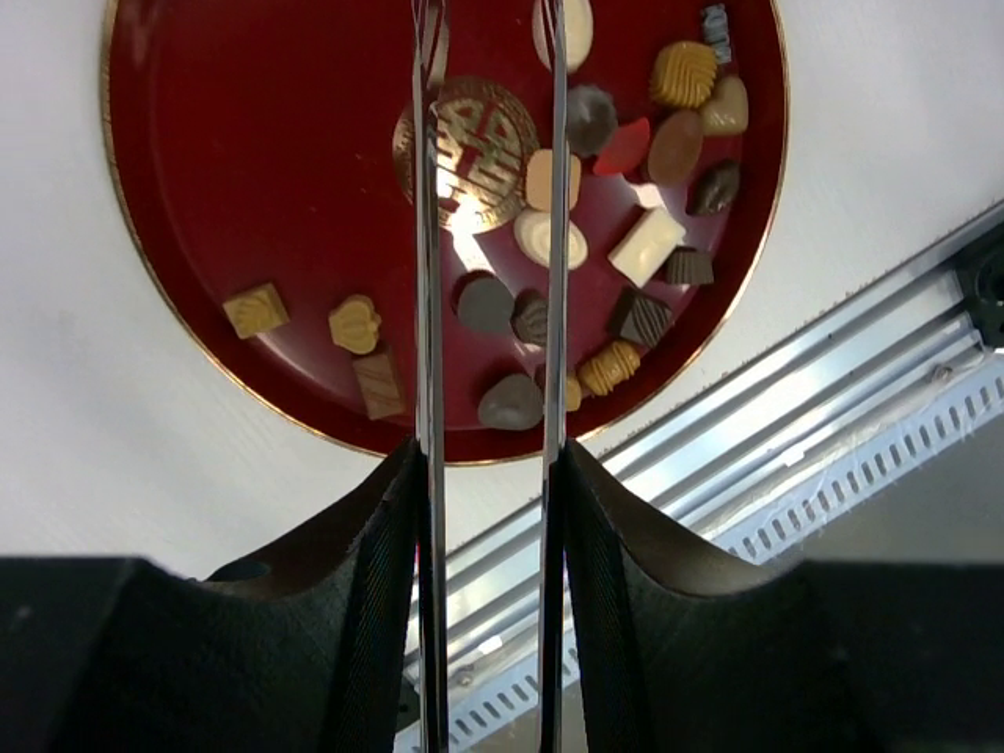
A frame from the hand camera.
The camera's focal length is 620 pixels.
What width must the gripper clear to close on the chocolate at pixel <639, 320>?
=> It's about 1.1 inches across.
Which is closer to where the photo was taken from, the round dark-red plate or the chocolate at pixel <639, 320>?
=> Looks like the round dark-red plate.
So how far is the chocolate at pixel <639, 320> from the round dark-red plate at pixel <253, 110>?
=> The distance is about 8.1 inches.
